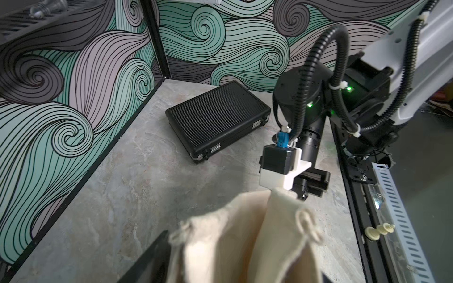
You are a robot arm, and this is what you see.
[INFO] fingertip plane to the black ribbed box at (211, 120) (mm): 414
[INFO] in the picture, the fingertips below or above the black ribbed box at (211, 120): below
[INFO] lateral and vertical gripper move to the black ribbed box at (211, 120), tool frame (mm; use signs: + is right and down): [-39, 77]
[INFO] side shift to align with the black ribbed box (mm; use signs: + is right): -39
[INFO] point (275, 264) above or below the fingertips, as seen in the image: below
